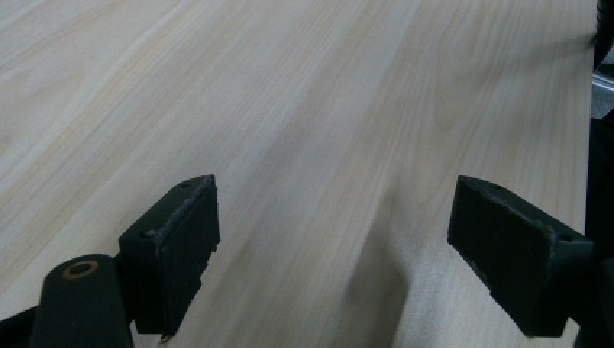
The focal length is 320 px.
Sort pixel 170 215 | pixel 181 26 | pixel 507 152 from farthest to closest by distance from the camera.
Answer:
1. pixel 181 26
2. pixel 507 152
3. pixel 170 215

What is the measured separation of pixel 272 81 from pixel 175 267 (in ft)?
0.358

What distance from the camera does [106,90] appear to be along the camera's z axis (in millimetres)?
146

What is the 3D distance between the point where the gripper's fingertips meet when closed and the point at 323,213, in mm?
16

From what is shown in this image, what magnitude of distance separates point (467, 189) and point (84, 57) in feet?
0.591

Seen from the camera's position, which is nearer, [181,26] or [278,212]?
[278,212]

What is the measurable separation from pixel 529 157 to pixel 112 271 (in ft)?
0.547

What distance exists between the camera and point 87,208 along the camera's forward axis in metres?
0.122

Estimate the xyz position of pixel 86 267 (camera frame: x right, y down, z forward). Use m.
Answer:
(-0.044, 0.019, 0.063)

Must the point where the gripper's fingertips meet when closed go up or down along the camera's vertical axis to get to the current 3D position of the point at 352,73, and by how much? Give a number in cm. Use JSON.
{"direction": "up", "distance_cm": 5.9}

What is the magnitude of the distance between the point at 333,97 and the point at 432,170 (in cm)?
5.7

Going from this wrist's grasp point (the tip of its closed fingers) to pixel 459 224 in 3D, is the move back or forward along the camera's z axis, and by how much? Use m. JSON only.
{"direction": "back", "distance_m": 0.023}

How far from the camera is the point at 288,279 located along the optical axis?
11.5 cm

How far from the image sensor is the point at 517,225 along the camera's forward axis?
0.071 m

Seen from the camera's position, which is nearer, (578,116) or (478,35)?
(578,116)

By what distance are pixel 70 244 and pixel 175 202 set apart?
0.071 meters

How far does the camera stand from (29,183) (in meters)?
0.124

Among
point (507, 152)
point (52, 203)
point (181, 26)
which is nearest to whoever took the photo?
point (52, 203)

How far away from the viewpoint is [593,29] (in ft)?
0.624

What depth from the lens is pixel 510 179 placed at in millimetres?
139

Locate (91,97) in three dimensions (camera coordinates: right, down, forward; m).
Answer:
(-0.099, -0.035, 0.144)

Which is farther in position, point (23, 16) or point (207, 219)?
point (23, 16)

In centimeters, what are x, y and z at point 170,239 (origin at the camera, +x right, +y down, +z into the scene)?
(-2.9, 1.4, 6.6)

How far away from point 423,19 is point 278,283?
168 millimetres

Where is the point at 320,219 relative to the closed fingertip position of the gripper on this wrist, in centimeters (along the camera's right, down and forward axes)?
(-0.4, 1.1, 1.2)

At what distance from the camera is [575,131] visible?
154 millimetres

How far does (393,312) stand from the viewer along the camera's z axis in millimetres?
112
